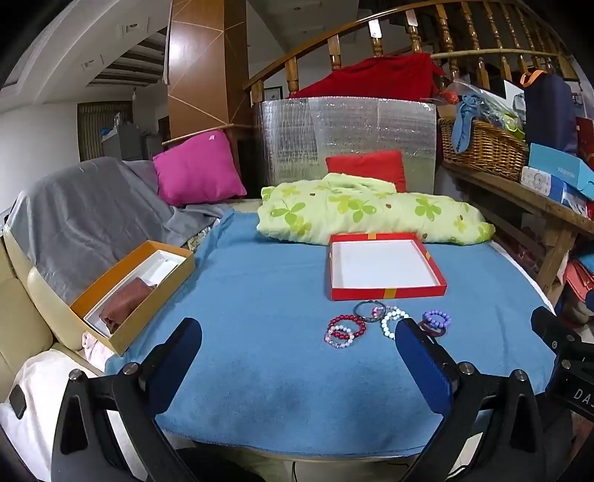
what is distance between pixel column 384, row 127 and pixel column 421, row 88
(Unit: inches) 13.6in
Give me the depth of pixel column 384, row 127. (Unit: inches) 40.2in
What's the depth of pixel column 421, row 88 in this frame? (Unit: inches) 33.1in
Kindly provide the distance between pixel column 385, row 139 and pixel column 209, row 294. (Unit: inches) 44.6in
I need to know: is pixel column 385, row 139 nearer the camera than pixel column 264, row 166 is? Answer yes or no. yes
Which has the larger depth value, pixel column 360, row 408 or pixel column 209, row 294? pixel column 209, row 294
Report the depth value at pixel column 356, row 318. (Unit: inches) 16.2in
